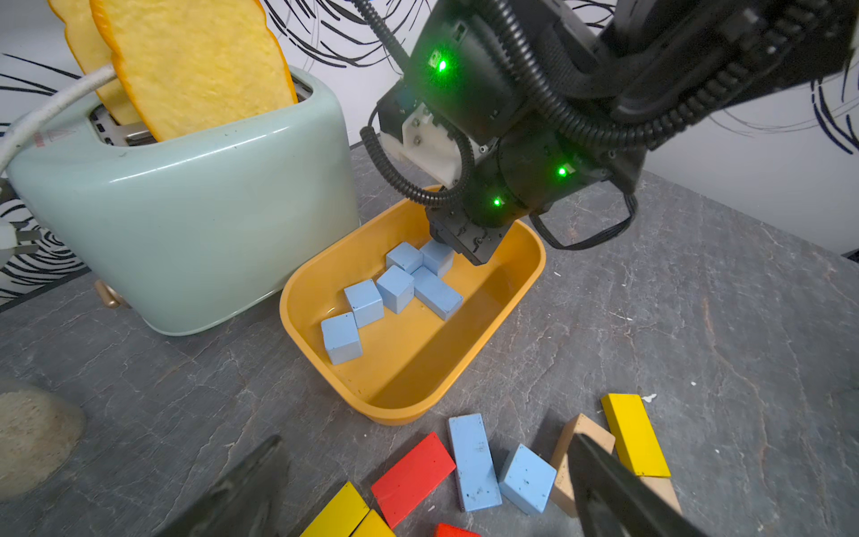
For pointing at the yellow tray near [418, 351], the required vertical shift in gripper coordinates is down.
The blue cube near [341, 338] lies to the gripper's left.
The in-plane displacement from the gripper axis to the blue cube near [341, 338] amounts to 7.6 cm left and 8.3 cm down.
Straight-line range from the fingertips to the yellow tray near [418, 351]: 20.4 cm.
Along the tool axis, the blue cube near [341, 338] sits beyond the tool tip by 15.0 cm.
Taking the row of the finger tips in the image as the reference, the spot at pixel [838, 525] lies below it.
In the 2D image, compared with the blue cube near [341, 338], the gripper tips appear lower.
